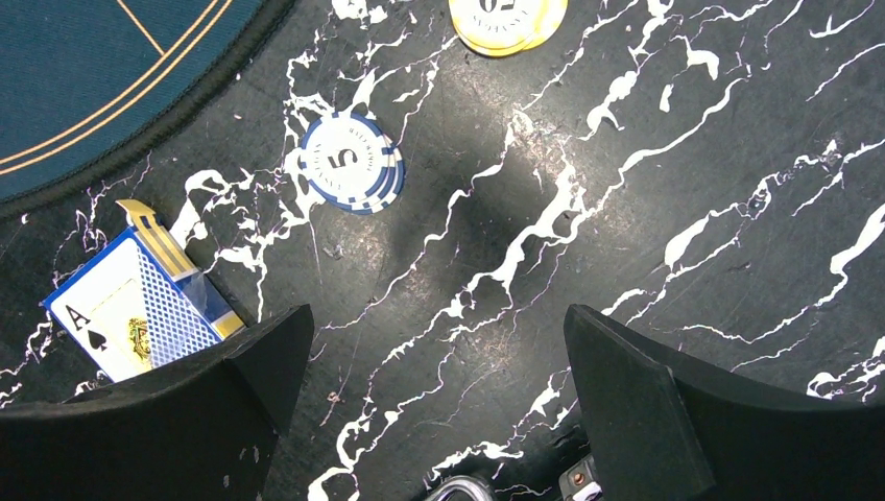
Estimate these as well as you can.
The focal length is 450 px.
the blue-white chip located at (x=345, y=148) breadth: 1.5 inches
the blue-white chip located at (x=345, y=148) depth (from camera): 7.9 inches
